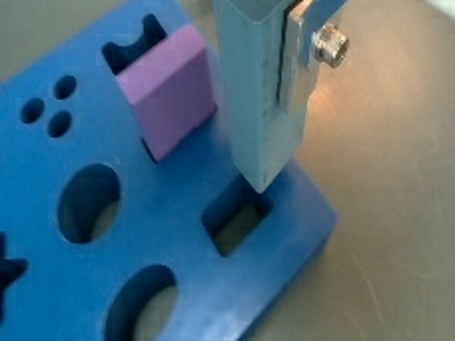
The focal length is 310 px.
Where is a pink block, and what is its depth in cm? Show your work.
Pixel: (168, 92)
Edges: (136, 117), (207, 69)
Span in pixels = √((207 - 136)² + (117 - 69)²) = 86 px
True span ≈ 5.0 cm
Distance = focal length × true span / span in pixels = 310 × 5.0 / 86 = 18.0 cm
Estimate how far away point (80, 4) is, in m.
0.358
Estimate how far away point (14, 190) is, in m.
0.213
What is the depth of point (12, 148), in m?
0.226
